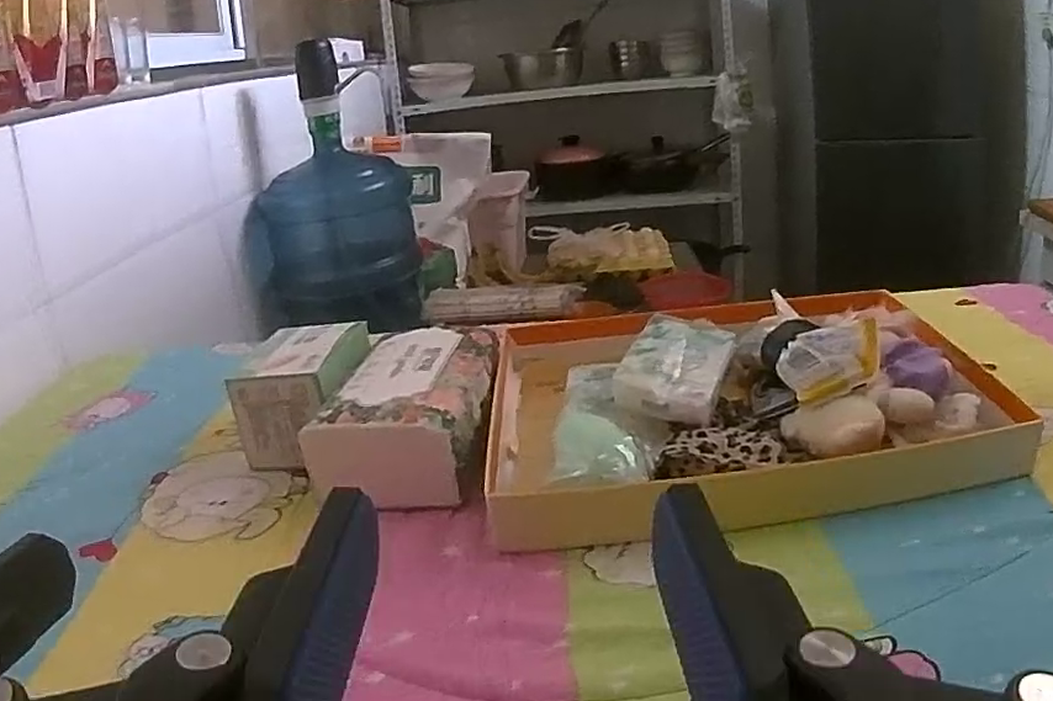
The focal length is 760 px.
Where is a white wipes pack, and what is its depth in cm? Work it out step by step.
Location: (668, 368)
Opposite edges: (624, 355), (722, 389)
Apparent size = √((722 - 624)² + (389 - 355)²) = 104 px
Actual size ≈ 5.8 cm
Depth = focal length · actual size / apparent size = 760 · 5.8 / 104 = 42.4 cm
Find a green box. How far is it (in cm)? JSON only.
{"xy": [290, 393], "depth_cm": 44.0}
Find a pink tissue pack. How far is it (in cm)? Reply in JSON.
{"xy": [405, 418], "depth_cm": 38.9}
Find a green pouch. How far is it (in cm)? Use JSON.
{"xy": [588, 444], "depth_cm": 37.5}
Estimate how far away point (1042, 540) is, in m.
0.292
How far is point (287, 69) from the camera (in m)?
1.450
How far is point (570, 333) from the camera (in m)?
0.562
